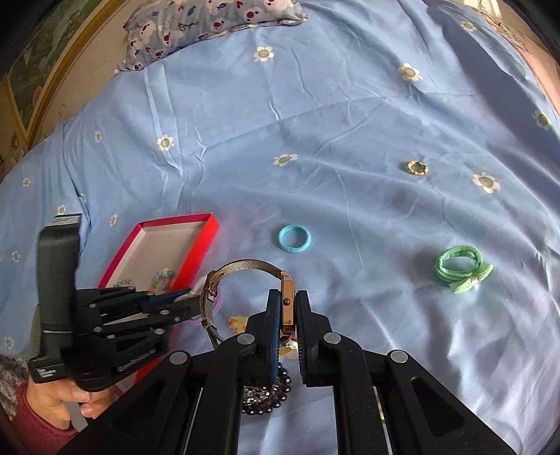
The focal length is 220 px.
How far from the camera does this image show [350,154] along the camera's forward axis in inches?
12.76

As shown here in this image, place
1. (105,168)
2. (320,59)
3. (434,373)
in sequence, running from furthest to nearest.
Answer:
(105,168) > (320,59) > (434,373)

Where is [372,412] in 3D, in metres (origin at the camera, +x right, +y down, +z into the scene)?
(0.023, 0.046, 0.036)

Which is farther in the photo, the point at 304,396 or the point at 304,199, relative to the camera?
the point at 304,199

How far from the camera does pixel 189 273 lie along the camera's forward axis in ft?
0.85

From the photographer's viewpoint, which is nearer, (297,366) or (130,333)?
(130,333)

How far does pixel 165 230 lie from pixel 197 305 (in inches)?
9.49

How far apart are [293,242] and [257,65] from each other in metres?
0.43

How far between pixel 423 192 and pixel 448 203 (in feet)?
0.11

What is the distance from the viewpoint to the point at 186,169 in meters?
0.49

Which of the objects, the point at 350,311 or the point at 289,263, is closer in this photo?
the point at 350,311

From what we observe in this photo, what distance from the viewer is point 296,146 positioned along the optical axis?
0.39m

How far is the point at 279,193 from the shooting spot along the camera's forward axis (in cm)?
29.6

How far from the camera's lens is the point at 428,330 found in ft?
0.41

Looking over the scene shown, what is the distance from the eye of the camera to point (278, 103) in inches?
16.38

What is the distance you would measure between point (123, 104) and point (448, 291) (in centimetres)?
77.4

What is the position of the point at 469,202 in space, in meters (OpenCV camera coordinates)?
(0.215, -0.032, 0.179)

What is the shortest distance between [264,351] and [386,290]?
138 mm

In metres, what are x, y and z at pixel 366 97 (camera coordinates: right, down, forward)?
(0.168, -0.259, 0.353)

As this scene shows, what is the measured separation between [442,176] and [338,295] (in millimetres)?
216

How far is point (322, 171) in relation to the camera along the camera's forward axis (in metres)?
0.31

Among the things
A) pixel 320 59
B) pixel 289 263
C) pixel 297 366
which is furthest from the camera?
pixel 320 59

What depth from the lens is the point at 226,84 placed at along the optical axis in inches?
16.77
